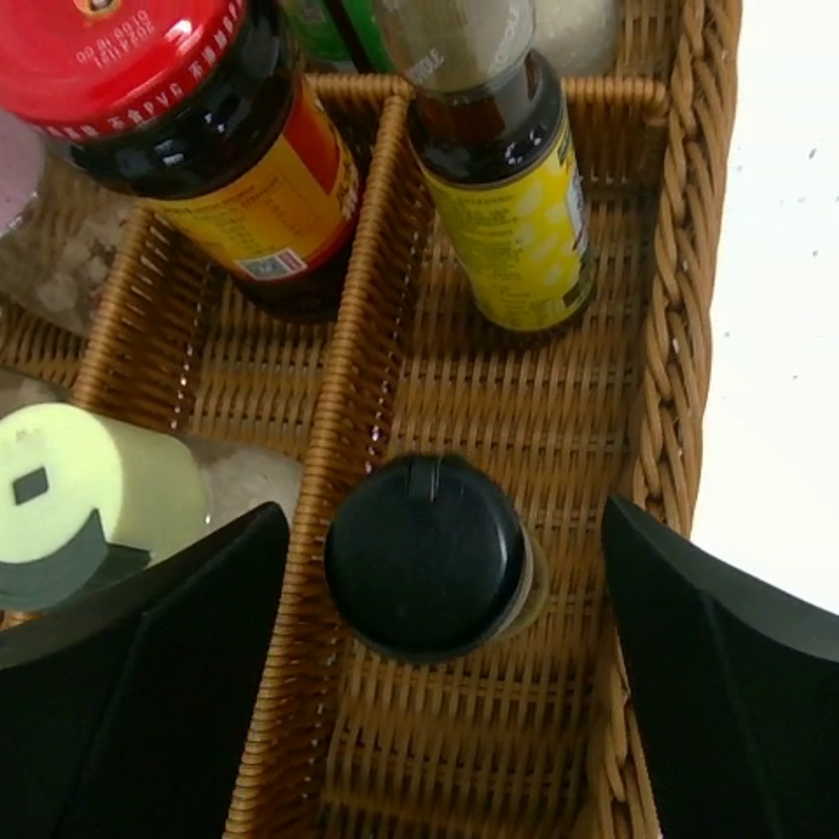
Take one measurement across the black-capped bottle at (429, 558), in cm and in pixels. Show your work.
True span: about 3.8 cm
Endpoints: (338, 608), (516, 511)
Span in the image = sqrt((516 - 338)^2 + (608 - 511)^2) = 203 px
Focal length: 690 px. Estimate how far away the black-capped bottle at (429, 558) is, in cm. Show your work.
Distance from the camera = focal length * true span / span in the image = 690 * 3.8 / 203 = 12.9 cm
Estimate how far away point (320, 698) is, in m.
0.22
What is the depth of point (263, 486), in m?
0.20
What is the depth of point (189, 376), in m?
0.27
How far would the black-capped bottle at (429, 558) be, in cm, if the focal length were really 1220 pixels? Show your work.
Distance from the camera = focal length * true span / span in the image = 1220 * 3.8 / 203 = 22.8 cm
